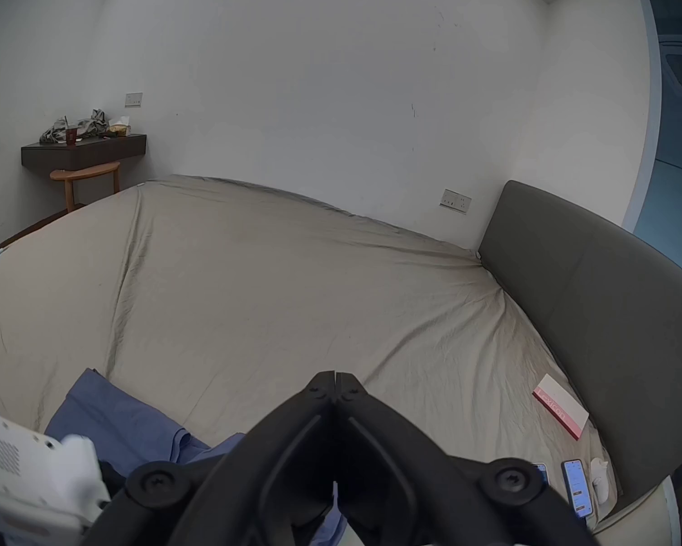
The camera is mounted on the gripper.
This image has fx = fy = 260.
how far between the point at <220, 377> and the point at <300, 319>
Report lengths in cm. Tell me briefly.
Answer: roughly 23.6 cm
how far the point at <404, 206> from the point at <177, 220>
Report lengths in cm. Tell me briefly.
Answer: Close to 115.3 cm.
Along the viewing direction, how far away is the point at <220, 377>? Report lengths in cm. Tell me briefly.
Answer: Roughly 39.5 cm from the viewpoint.
